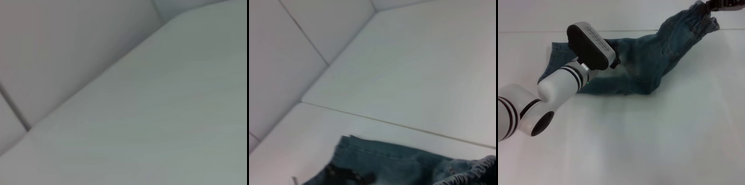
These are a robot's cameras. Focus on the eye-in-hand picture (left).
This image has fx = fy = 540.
The picture puts the point at x=189, y=116 at a depth of 590 mm.
The depth of the point at x=2, y=121 exceeds that of the point at x=137, y=104 by 135 mm.
The point at x=70, y=156 and the point at x=29, y=150 sit about 126 mm from each other.
Looking through the camera, the point at x=70, y=156 is about 676 mm away.
Comparing the point at x=29, y=150 with the point at x=215, y=87, the nearer to the camera is the point at x=215, y=87.
